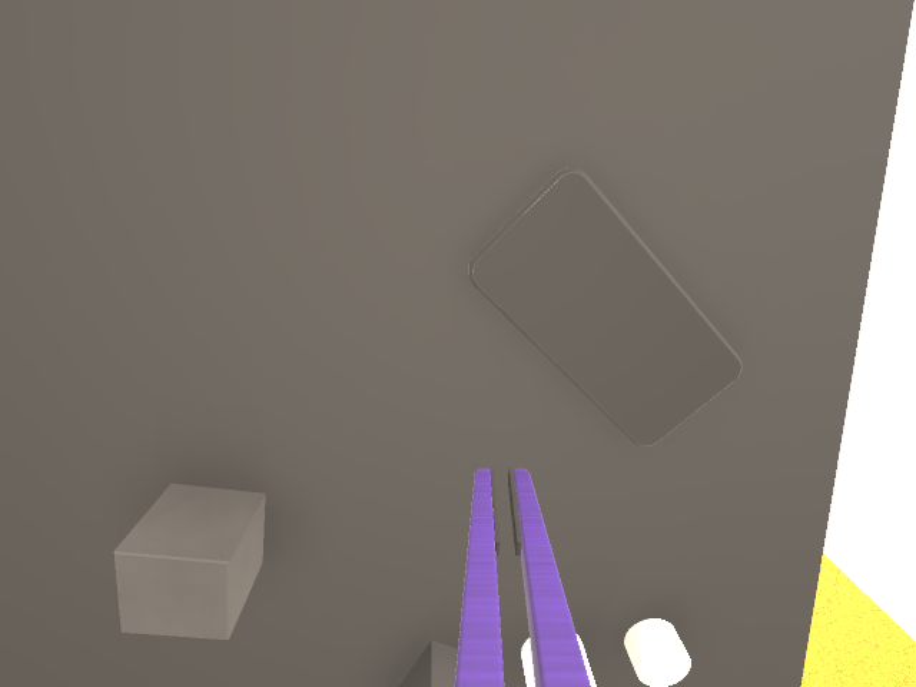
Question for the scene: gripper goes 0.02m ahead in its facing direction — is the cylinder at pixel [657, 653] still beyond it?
yep
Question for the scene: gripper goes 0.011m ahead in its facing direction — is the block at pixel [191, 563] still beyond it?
yep
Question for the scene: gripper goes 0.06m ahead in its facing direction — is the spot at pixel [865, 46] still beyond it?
yep
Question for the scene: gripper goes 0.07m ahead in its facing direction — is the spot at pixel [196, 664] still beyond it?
nope
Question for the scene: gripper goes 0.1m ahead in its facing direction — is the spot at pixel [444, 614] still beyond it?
nope
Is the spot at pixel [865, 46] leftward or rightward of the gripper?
right
